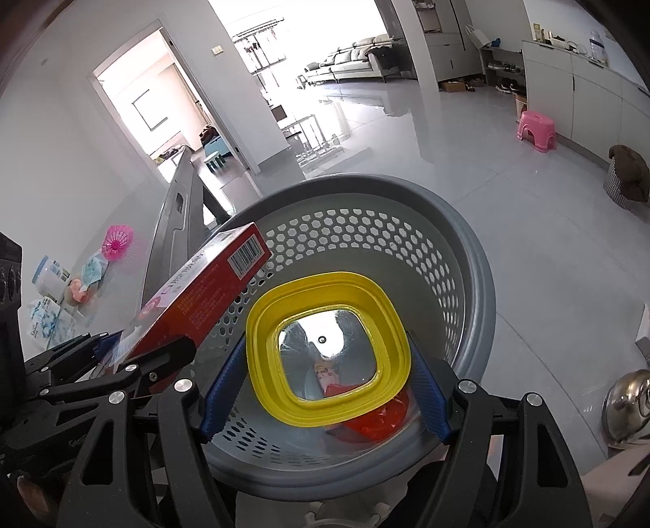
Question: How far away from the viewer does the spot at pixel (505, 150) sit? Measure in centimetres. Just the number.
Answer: 122.8

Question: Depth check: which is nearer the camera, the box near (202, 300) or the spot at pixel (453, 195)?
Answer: box near (202, 300)

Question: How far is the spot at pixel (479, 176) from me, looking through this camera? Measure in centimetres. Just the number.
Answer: 117.5

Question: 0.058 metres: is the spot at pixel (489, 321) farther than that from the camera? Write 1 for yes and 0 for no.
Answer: 1

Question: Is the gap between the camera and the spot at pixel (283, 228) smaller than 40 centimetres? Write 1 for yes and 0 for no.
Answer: 1

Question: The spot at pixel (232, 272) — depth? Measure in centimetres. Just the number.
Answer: 17.3

